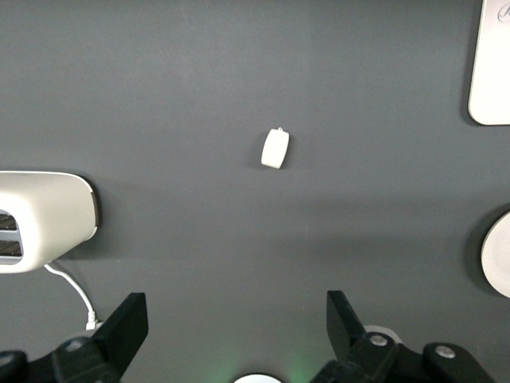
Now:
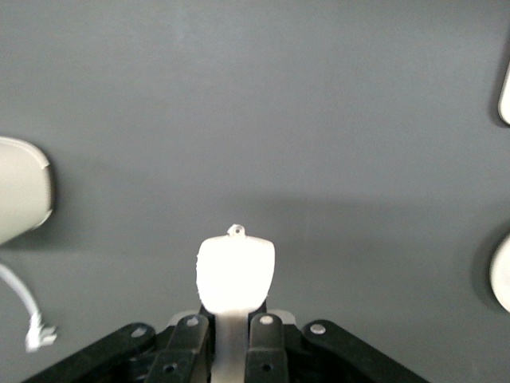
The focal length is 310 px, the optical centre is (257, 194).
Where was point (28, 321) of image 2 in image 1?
[86, 316]
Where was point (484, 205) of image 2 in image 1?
[467, 197]
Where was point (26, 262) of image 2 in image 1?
[81, 269]
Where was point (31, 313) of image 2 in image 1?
[87, 310]
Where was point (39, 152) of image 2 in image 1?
[84, 182]
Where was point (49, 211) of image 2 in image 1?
[96, 227]
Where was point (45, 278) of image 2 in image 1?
[96, 281]
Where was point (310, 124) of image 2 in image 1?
[300, 139]
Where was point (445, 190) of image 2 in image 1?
[428, 186]
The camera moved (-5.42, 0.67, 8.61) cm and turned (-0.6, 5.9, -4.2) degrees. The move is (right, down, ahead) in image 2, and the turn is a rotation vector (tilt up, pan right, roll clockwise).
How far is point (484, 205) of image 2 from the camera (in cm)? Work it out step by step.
Same point in image 1: (467, 197)
Lens distortion: small
Corrected for the turn = (467, 197) rotated by (0.6, -5.9, 4.2) degrees = (423, 207)
Disparity in x = 423 - 484 = -61 px
Pixels from centre = 423 - 257 = 166 px
Depth = (focal length * move right - pixels from centre * move ahead) / disparity = (310 * (-5.42) - 166 * 8.61) / (-61) = (-1680.2 - 1429.26) / (-61) = -3109.46 / (-61) = 51.0 cm
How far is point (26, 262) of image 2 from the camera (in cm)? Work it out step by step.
Same point in image 1: (81, 269)
Lens distortion: small
Corrected for the turn = (81, 269) rotated by (0.6, -5.9, 4.2) degrees = (31, 255)
Disparity in y = 255 - 262 = -7 px, too small to triangulate
Estimated depth ~ 51.3 cm
